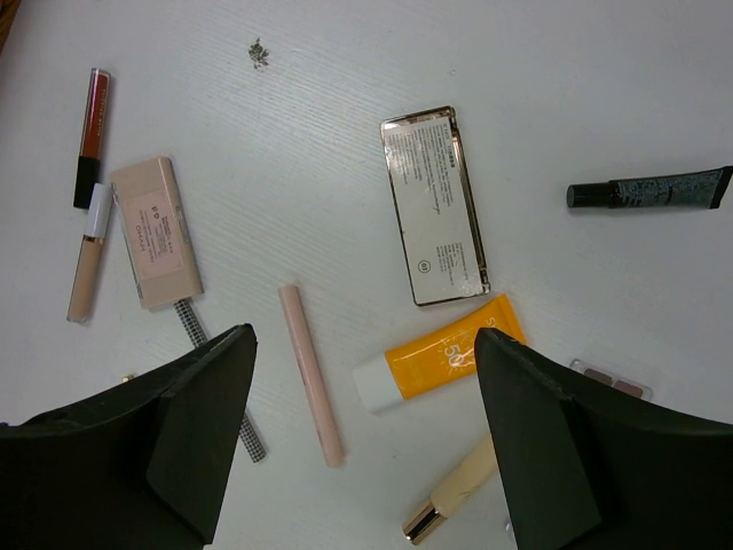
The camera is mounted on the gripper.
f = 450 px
- If the picture were mirrored horizontally, on which side of the pink compact would the black tube near 648,189 show up, left or right?
- left
- If the black tube near 648,189 started tipping sideways toward the pink compact, which side of the black tube near 648,189, right or left as the camera sees it, would need a brace?
- left
